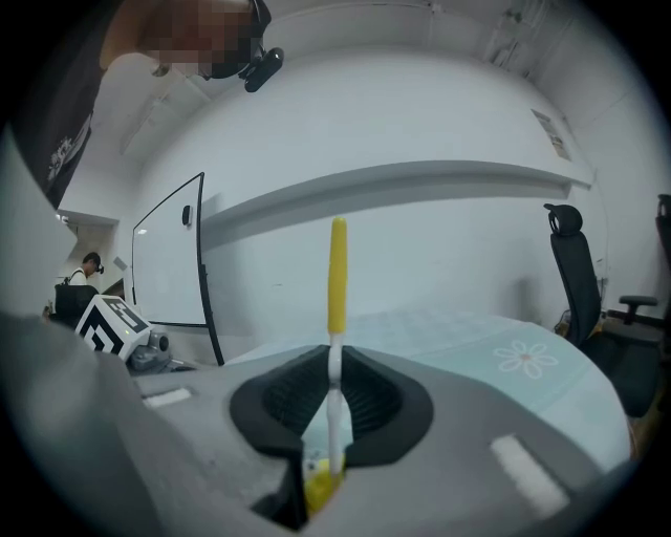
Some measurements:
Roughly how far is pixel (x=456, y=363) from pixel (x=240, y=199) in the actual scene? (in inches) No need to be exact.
Around 48 inches
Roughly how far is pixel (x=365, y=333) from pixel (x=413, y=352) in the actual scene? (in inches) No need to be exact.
Around 9 inches
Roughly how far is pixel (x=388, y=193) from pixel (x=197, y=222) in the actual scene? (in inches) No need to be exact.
Around 45 inches
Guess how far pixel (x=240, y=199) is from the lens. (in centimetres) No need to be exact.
Around 83 centimetres
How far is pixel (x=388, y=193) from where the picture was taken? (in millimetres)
Around 870 millimetres
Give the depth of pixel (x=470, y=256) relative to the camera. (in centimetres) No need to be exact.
Around 78 centimetres
